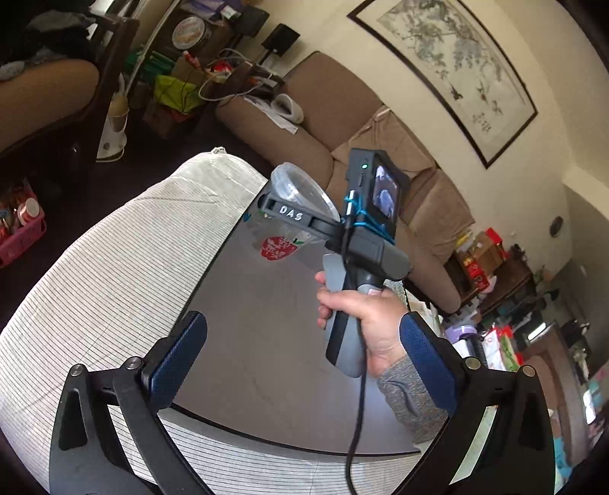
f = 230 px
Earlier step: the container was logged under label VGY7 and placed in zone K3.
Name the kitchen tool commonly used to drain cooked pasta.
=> A colander
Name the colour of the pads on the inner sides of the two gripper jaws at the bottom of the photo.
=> Dark blue
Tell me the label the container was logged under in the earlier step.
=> The container was logged under label VGY7.
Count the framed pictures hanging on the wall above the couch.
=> One
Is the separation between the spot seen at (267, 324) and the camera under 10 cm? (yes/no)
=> no
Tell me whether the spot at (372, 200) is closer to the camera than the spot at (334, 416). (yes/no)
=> yes
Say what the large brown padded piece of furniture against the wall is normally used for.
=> It is normally used for sitting or lounging on.
